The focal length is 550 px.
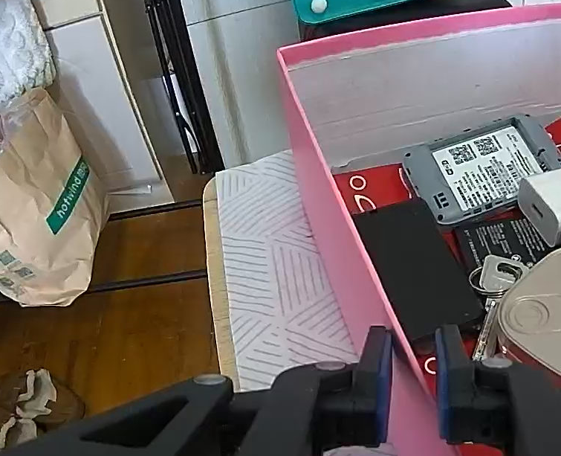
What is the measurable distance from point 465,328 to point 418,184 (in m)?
0.103

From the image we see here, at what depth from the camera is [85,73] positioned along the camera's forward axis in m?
1.138

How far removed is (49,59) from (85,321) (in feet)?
1.882

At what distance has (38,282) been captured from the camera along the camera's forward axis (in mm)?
999

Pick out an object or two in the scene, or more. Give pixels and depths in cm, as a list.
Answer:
- grey router (487, 172): 32.4 cm
- cloth-covered table (267, 288): 31.6 cm
- black slab (420, 265): 27.7 cm
- white charger (557, 202): 27.0 cm

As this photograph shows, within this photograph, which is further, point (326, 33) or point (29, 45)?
point (29, 45)

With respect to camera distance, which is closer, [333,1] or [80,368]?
[333,1]

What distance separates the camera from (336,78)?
0.315 metres

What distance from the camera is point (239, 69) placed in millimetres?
1086

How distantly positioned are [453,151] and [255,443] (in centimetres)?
29.7

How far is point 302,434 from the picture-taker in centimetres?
7.7

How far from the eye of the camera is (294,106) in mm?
266

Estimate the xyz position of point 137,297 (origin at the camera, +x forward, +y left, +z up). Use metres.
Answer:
(1.237, 0.330, -0.155)

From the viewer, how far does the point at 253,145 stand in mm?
1222

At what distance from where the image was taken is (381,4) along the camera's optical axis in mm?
847

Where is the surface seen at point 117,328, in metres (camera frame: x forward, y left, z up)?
(1.186, 0.369, -0.218)

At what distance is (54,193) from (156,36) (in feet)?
1.448

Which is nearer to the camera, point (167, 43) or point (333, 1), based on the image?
point (333, 1)
